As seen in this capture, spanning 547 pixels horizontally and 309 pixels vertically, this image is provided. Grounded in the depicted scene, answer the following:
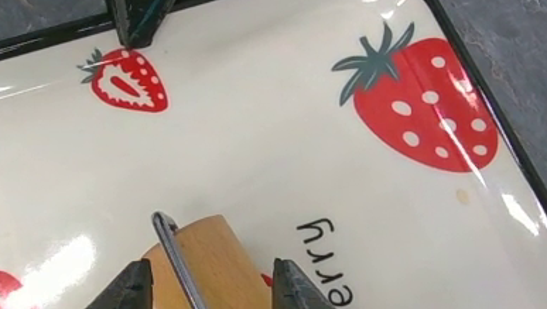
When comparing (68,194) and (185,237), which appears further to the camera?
(68,194)

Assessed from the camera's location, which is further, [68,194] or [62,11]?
[62,11]

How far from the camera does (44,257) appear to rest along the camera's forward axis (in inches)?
9.87

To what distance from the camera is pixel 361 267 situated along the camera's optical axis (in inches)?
10.69

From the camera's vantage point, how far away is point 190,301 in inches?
8.33

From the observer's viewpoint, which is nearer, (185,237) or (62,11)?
(185,237)

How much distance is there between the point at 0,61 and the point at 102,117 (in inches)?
2.10

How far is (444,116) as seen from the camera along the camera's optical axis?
30.5 cm

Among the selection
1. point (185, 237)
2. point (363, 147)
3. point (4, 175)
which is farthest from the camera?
point (363, 147)

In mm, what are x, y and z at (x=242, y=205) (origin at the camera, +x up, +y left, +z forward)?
(-23, 15, 274)

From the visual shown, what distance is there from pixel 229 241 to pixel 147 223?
49mm

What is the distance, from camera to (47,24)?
0.299 m

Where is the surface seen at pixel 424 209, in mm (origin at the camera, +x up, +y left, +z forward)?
(-26, -69, 287)

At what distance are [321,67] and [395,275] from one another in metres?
0.108

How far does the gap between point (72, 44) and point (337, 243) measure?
15.4cm

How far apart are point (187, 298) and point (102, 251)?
0.059 meters

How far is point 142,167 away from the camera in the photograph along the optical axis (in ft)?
0.898

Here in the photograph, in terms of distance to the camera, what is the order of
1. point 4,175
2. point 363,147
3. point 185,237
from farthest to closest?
point 363,147 > point 4,175 > point 185,237

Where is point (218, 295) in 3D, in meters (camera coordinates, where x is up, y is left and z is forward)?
(-0.051, 0.020, 0.217)

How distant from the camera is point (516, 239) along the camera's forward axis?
28.6 centimetres

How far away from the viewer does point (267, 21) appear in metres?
0.312

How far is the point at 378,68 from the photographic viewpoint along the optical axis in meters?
0.313

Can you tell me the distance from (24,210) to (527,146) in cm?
24.2
